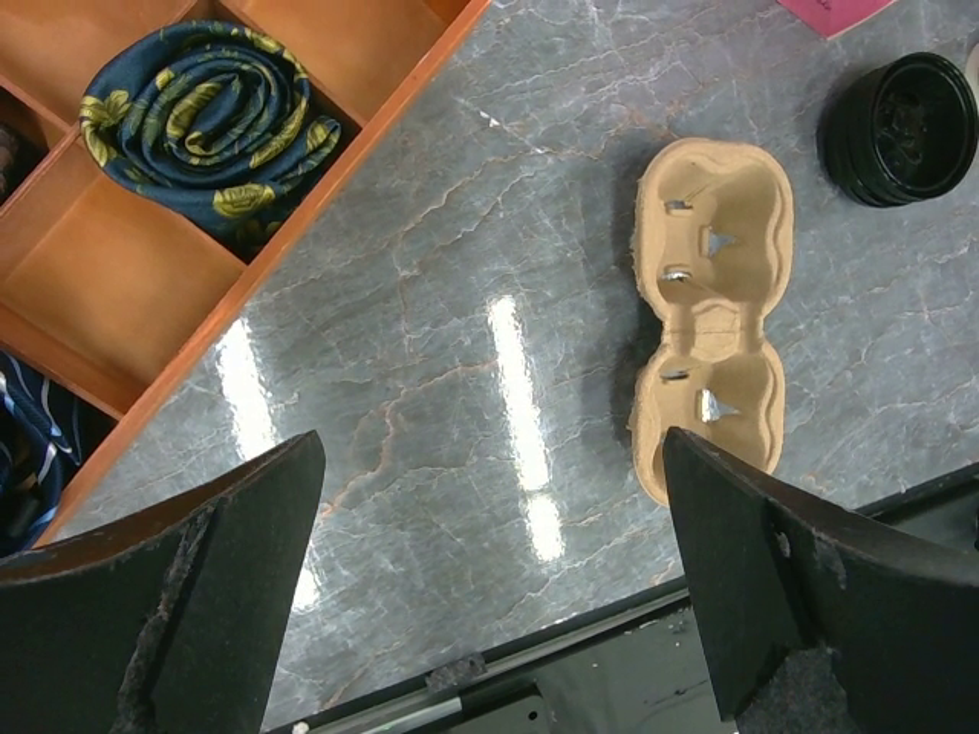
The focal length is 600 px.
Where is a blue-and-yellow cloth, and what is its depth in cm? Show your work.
Pixel: (199, 118)
Opposite edges: (161, 203), (262, 36)
Span in the image = sqrt((262 - 161)^2 + (203 - 36)^2) = 195 px
Actual span: about 7.9 cm
Depth = focal length * actual span / span in the image = 600 * 7.9 / 195 = 24.3 cm
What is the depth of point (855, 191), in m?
0.40
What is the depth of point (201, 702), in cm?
8.8
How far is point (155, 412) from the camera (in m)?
0.29
